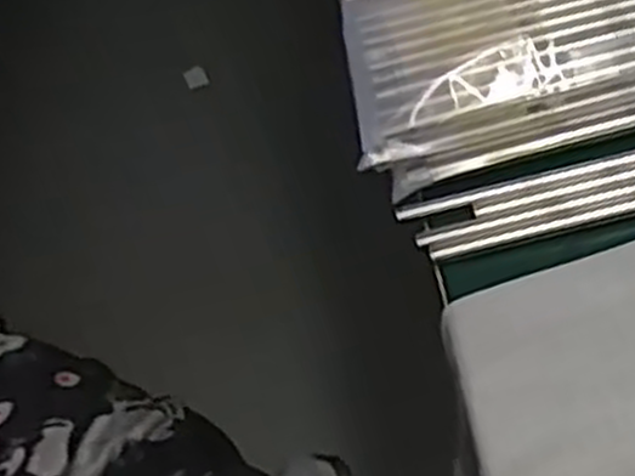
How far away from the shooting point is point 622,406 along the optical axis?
32.1cm

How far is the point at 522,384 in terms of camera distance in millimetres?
339

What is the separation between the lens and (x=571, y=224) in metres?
0.371

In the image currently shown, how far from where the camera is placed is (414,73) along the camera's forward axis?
381 millimetres

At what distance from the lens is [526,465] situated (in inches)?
12.55

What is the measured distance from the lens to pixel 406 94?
377 mm

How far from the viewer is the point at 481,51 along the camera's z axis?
374mm

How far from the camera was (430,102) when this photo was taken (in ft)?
1.225

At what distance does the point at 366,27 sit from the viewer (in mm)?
405
